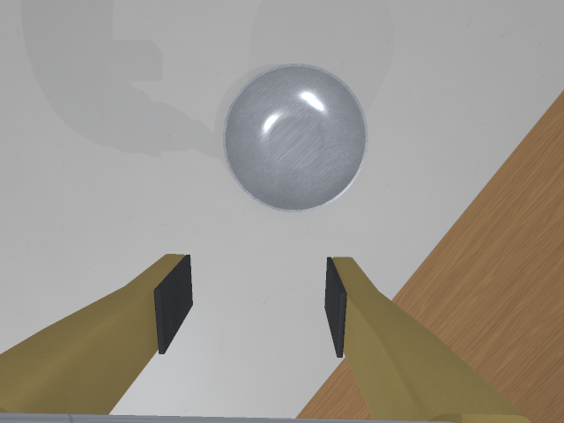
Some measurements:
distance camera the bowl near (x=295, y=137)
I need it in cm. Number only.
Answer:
39
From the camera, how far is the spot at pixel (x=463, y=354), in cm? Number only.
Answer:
130
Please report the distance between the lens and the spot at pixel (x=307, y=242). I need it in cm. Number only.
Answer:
41
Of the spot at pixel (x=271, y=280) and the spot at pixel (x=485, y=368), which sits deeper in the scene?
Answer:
spot at pixel (x=485, y=368)
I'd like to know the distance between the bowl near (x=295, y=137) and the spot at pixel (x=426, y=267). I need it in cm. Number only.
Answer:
108
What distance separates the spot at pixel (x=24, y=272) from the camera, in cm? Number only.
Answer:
43
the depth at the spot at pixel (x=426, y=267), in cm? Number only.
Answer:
124
